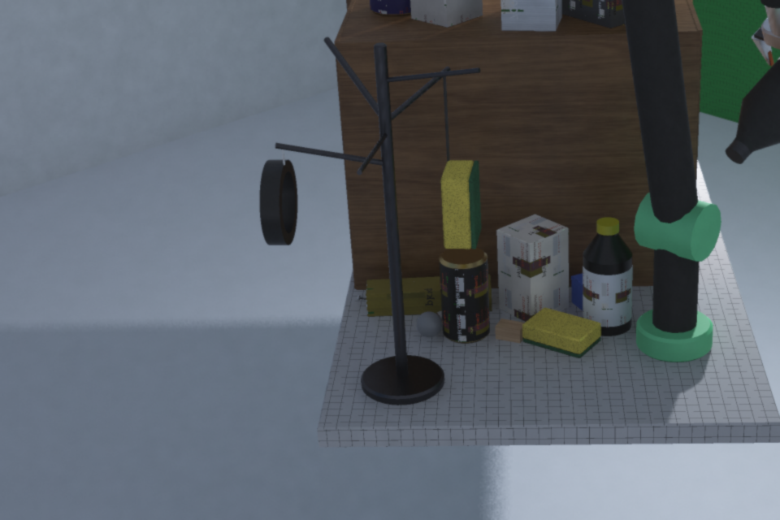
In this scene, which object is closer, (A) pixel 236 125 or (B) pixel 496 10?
(B) pixel 496 10

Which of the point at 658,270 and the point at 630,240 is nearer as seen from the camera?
the point at 658,270

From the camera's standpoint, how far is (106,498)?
3278mm

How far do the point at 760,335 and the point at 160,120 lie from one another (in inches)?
99.78

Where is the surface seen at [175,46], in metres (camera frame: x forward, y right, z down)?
(5.257, -0.807, -0.801)

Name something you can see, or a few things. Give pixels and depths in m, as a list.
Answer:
- box (533,266): 1.928 m
- block (509,331): 1.919 m

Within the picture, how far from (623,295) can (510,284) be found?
0.165 meters

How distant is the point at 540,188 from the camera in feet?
6.543

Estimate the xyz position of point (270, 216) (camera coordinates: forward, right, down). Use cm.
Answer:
(166.3, -14.2, -5.2)

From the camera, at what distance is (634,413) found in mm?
1745

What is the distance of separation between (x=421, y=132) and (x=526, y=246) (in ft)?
0.734

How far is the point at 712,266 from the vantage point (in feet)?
6.864

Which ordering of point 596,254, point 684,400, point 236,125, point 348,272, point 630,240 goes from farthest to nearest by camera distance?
1. point 236,125
2. point 348,272
3. point 630,240
4. point 596,254
5. point 684,400

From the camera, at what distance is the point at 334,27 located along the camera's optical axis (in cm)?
571.4

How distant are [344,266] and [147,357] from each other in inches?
28.66

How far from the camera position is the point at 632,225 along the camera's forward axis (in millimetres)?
2007

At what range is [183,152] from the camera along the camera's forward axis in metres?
5.264

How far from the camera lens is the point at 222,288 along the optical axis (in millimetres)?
4220
